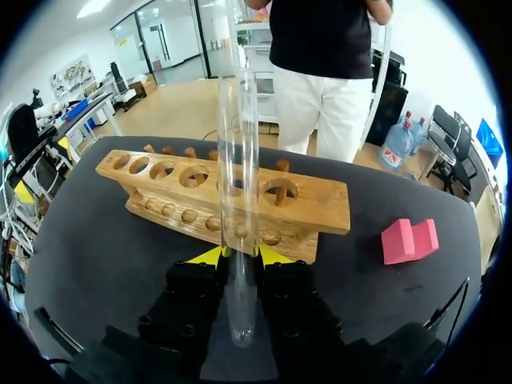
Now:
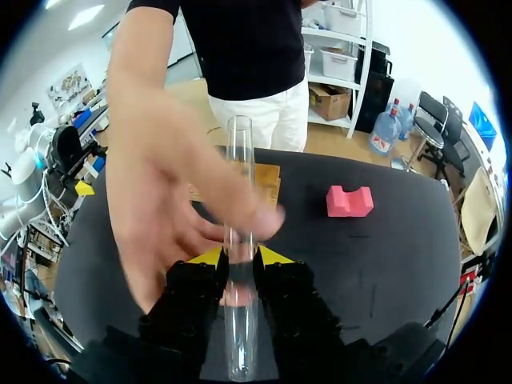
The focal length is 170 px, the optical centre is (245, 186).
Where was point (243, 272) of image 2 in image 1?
moved
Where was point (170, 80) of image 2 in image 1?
[175, 79]
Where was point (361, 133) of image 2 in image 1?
[371, 145]
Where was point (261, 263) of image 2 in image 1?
on the gripper
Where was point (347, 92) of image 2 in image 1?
hidden
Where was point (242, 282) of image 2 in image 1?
moved
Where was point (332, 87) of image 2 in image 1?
hidden
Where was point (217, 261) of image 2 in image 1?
on the gripper
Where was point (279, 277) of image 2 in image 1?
on the gripper
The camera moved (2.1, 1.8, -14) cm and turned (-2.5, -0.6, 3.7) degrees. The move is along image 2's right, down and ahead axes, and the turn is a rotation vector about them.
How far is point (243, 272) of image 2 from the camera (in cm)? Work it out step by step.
Match in image 1: it moved, so can't triangulate
Estimated depth ≈ 9.5 cm
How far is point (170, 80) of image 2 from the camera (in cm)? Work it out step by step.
Match in image 1: (175, 79)
Lens distortion: too large to triangulate
Estimated depth ≈ 318.2 cm
